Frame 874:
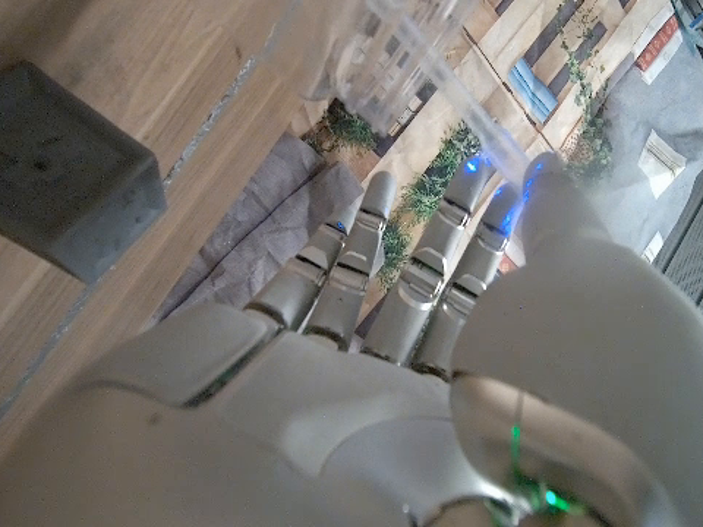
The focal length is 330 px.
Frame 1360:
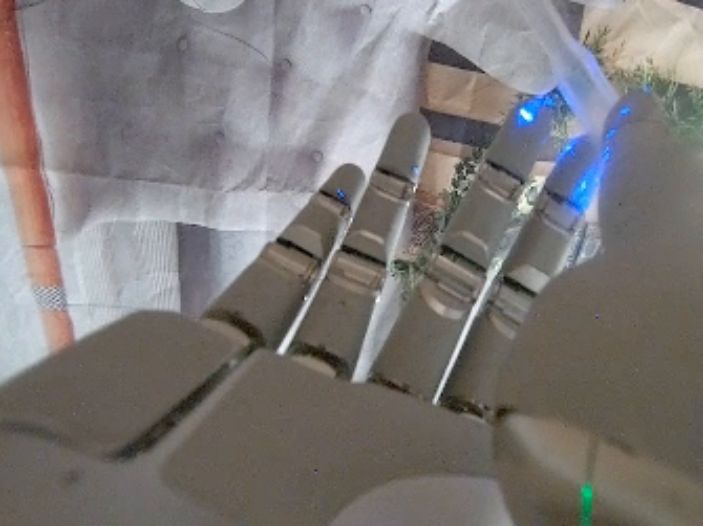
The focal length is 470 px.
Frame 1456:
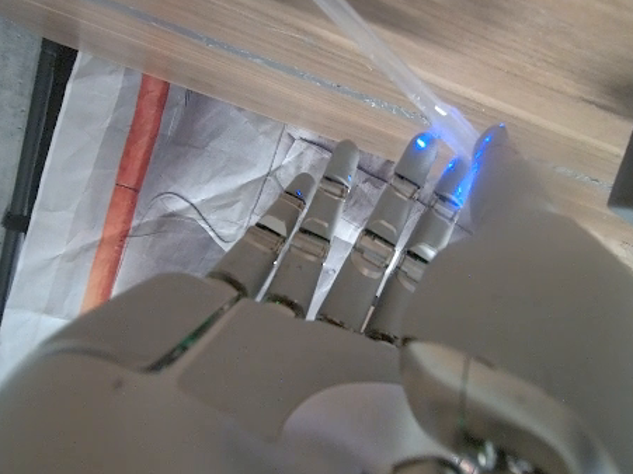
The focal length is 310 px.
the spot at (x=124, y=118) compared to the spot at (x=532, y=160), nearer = The spot at (x=532, y=160).
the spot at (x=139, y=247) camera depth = 22.3 inches.
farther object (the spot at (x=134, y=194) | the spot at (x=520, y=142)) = The spot at (x=134, y=194).
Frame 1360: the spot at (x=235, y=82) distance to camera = 21.4 inches.
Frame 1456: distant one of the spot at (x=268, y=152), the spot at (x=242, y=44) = The spot at (x=268, y=152).
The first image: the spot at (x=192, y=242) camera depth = 20.8 inches.
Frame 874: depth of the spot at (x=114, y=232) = 6.9 inches.
